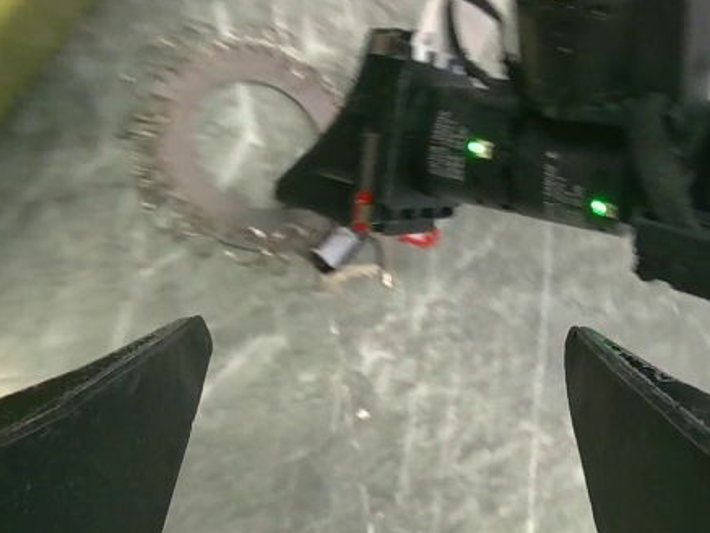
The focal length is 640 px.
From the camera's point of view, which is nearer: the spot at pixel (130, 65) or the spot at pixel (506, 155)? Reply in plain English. The spot at pixel (506, 155), I think.
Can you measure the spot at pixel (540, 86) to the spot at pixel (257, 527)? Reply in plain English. The distance is about 10.8in.
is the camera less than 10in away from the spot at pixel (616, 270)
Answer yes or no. No
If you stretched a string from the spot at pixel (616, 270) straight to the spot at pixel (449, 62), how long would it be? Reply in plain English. The distance is about 11.9in.
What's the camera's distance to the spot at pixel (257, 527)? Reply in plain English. I'd say 14.1in.
